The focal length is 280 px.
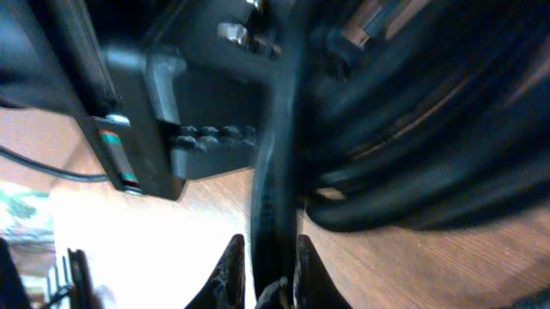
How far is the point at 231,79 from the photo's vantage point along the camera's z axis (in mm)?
67

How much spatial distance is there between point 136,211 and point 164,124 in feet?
1.209

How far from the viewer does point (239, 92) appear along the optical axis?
0.070m

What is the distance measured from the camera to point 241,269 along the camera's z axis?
0.236 feet

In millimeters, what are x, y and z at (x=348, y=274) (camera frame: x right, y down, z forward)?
(52, 83, 191)

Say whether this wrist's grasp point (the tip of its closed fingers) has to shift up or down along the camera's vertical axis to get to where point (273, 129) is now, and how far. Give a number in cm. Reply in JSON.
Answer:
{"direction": "up", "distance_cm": 4.1}

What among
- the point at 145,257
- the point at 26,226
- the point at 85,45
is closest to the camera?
the point at 85,45

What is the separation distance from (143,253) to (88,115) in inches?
12.43

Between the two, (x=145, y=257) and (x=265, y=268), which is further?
(x=145, y=257)

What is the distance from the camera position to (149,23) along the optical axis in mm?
62

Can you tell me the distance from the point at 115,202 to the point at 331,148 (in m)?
0.458

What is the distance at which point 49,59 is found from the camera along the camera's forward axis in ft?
0.209

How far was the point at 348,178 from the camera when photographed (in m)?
0.080

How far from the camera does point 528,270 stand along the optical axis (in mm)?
140

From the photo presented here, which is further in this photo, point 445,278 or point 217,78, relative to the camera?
point 445,278

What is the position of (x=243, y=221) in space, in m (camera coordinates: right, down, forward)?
(-0.028, 0.066, 0.268)

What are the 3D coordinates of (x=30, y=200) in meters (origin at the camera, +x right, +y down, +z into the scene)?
(-1.945, 0.379, 2.219)

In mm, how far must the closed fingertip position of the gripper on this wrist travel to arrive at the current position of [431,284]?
122

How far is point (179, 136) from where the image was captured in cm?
8.2

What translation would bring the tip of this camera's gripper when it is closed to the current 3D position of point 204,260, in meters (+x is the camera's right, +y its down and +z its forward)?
(-0.067, 0.072, 0.182)

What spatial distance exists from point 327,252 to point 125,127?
0.567 feet

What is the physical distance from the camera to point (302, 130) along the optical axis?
2.91 inches

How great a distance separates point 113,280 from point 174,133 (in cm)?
36.7

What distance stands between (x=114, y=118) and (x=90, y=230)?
47.7cm

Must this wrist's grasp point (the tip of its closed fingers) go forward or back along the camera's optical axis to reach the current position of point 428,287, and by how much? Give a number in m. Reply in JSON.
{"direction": "forward", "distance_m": 0.067}

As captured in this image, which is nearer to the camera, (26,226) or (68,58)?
(68,58)

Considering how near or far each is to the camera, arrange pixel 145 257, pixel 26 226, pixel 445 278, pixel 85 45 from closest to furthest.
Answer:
pixel 85 45 < pixel 445 278 < pixel 145 257 < pixel 26 226
